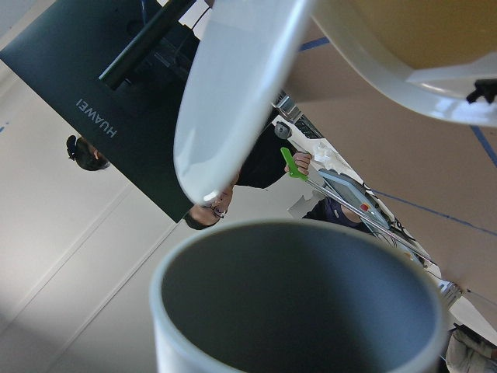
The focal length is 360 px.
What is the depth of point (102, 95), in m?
0.752
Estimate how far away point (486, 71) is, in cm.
14.0
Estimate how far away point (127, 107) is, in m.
0.748
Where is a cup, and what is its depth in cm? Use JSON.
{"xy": [261, 295], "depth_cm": 15.4}
